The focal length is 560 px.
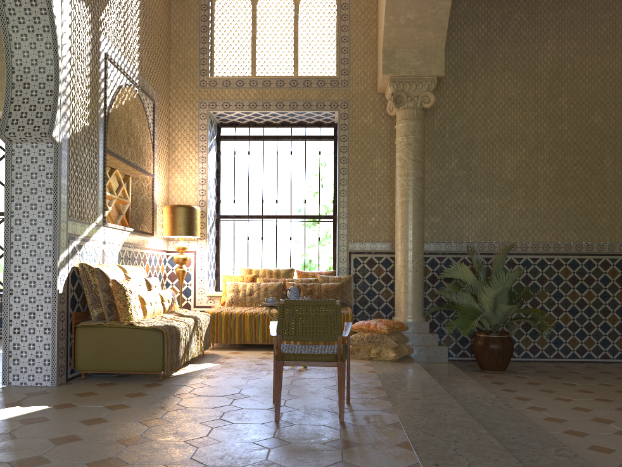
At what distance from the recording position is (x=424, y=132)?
12.2 m

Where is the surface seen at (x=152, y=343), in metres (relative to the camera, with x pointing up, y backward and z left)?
(-1.47, -7.38, 2.10)

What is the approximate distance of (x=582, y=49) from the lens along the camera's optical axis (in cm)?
1218

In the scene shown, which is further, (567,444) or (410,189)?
(410,189)

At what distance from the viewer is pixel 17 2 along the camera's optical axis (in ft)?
23.4

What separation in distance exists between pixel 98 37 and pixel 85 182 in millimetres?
2286

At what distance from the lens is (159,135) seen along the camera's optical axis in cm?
1161

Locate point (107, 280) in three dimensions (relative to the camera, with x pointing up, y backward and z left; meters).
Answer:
(-0.65, -7.71, 2.81)

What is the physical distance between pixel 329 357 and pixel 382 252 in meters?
6.50

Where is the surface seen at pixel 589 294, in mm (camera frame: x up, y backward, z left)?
(-1288, -11808, -5889)

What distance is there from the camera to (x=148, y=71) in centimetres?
1096

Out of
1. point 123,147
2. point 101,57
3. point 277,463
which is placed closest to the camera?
point 277,463

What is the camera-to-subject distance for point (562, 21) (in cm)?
1225

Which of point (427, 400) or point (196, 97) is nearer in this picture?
point (427, 400)

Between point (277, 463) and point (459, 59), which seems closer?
point (277, 463)

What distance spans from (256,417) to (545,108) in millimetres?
9694

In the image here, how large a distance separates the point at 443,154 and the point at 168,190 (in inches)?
235

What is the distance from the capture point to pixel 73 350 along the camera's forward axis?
743cm

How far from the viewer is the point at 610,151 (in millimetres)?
12015

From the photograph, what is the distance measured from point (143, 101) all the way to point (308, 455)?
8157 millimetres

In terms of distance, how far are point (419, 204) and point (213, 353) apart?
4921 millimetres

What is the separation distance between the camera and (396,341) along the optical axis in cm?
934

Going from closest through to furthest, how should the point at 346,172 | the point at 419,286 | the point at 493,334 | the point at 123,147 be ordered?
the point at 123,147 < the point at 493,334 < the point at 419,286 < the point at 346,172
